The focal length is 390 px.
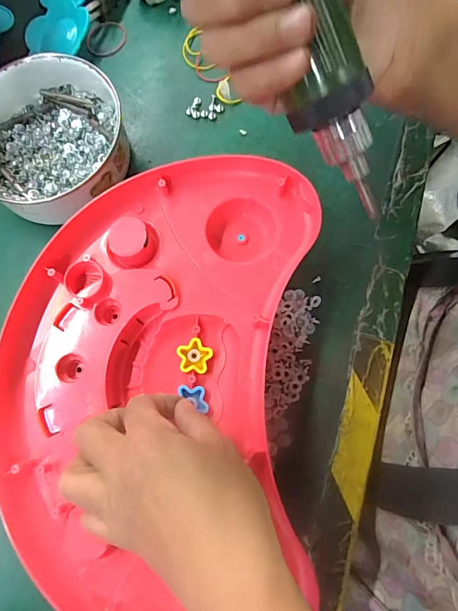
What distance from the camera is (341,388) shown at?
319 millimetres

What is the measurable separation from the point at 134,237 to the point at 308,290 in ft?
0.491

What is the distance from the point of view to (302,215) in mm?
315

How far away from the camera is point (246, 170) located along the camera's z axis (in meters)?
0.317

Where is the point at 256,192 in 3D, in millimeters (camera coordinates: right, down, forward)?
(21, -93, 319)

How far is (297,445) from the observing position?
1.006 ft

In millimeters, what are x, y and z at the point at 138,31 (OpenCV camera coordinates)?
(-96, -289, 397)

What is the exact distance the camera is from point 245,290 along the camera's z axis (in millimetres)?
299

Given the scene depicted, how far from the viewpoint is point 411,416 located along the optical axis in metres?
0.297

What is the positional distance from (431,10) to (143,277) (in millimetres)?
240

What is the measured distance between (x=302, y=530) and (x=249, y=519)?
5.22 inches

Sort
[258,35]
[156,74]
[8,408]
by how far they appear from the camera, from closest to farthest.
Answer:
[258,35]
[8,408]
[156,74]

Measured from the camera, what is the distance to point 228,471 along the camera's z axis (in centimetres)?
20.2

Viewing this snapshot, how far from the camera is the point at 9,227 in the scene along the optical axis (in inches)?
13.47

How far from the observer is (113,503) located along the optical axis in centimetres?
21.2

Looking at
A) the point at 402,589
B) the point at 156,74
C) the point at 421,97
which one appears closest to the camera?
the point at 421,97

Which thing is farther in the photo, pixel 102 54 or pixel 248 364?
pixel 102 54

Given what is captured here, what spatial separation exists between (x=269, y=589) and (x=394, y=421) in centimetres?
18.9

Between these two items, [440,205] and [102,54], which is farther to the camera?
[440,205]

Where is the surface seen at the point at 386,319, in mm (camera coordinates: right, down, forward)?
(126, 11, 329)

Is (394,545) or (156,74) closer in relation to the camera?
(394,545)

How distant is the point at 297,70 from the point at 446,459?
0.246 metres
